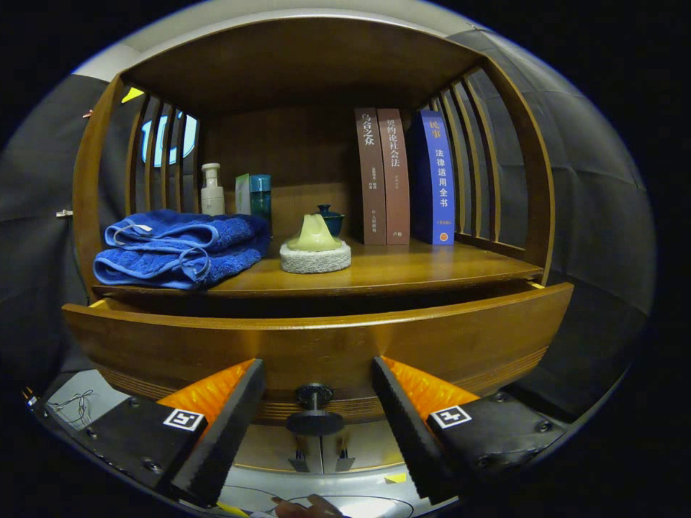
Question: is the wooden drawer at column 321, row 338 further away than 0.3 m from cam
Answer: Nope

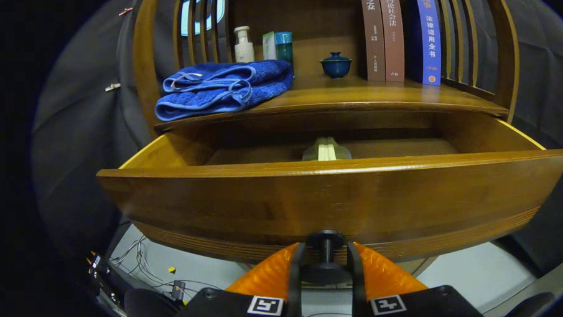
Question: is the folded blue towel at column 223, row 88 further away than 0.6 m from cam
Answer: Nope

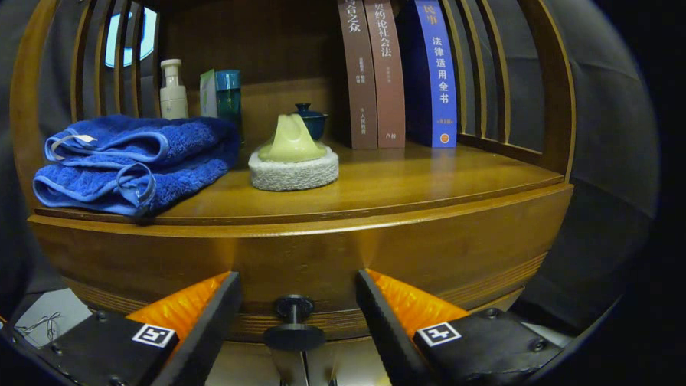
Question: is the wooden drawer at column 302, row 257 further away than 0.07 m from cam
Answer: Yep

